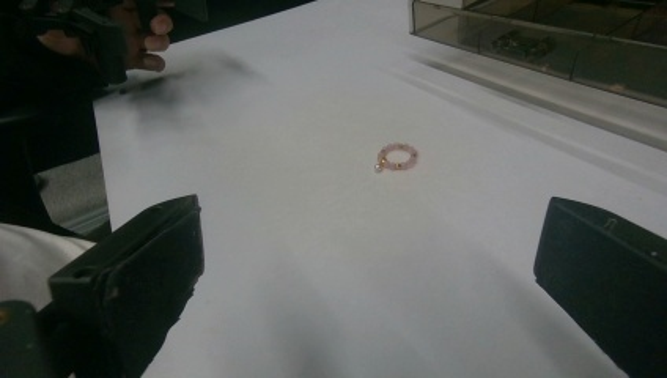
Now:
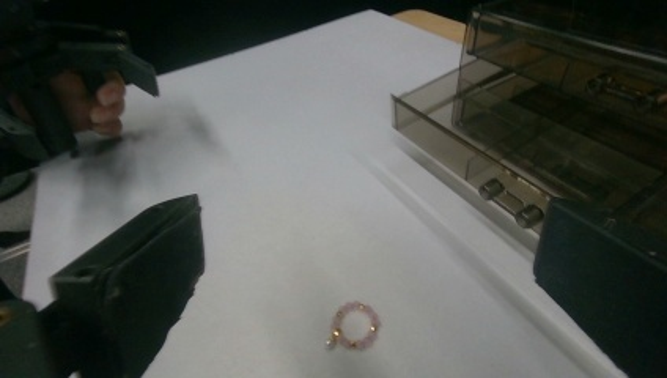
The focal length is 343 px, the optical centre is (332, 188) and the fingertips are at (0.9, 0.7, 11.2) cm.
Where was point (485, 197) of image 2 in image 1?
[496, 52]
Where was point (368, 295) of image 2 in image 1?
[406, 139]
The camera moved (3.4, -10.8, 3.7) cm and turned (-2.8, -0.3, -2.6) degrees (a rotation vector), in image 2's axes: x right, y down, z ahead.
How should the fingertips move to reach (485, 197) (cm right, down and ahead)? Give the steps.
Match in image 1: (496, 52)
Lens distortion: small
Corrected for the turn = (496, 52) rotated by (2.8, 0.3, 2.6) degrees = (508, 40)
Shift in y = 40 - 197 = -157 px
Pixels from centre = 40 - 188 = -148 px
Depth = (focal length * move down - pixels from centre * move ahead) / shift = (343 * (-10.8) - (-148) * 3.7) / (-157) = (-3704.4 - (-547.6)) / (-157) = -3156.8 / (-157) = 20.1 cm
Right of the camera = (x - centre x) * depth / focal length = (485 - 332) * 20.1 / 343 = 9.0 cm
Down from the camera = (y - centre y) * depth / focal length = (197 - 188) * 20.1 / 343 = 0.5 cm
Offset = (right, down, depth) - fingertips = (9.0, 0.5, 20.1) - (0.9, 0.7, 11.2) = (8.1, -0.2, 8.9) cm
Between the fingers? no
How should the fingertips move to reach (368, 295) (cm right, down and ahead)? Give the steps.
Match in image 1: (406, 139)
Lens distortion: small
Corrected for the turn = (406, 139) rotated by (2.8, 0.3, 2.6) degrees = (411, 125)
Shift in y = 125 - 295 = -170 px
Pixels from centre = 125 - 188 = -63 px
Depth = (focal length * move down - pixels from centre * move ahead) / shift = (343 * (-10.8) - (-63) * 3.7) / (-170) = (-3704.4 - (-233.1)) / (-170) = -3471.3 / (-170) = 20.4 cm
Right of the camera = (x - centre x) * depth / focal length = (368 - 332) * 20.4 / 343 = 2.1 cm
Down from the camera = (y - centre y) * depth / focal length = (295 - 188) * 20.4 / 343 = 6.4 cm
Offset = (right, down, depth) - fingertips = (2.1, 6.4, 20.4) - (0.9, 0.7, 11.2) = (1.2, 5.7, 9.2) cm
Between the fingers? no
